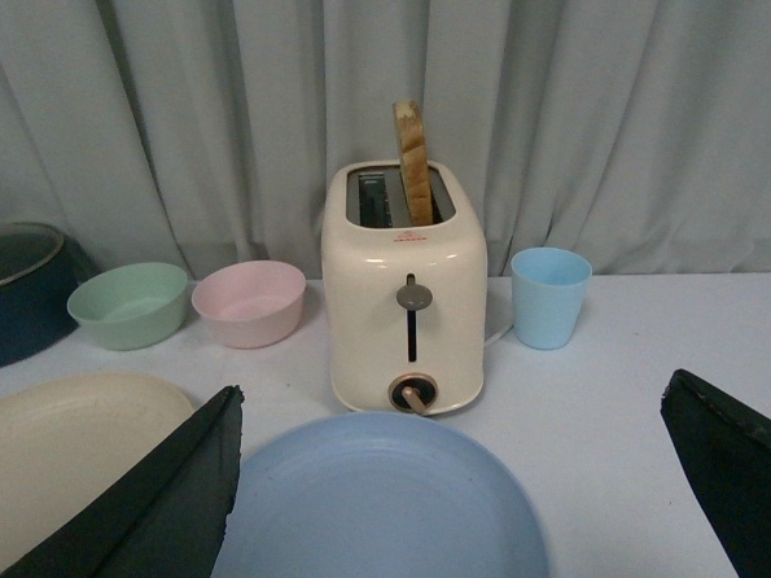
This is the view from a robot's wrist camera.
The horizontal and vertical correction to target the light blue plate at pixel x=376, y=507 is nineteen millimetres to the left and two hundred sixty millimetres down.
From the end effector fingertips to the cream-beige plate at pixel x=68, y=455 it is four hundred thirty-four millimetres.
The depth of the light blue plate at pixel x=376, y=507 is three hundred sixty-eight millimetres.
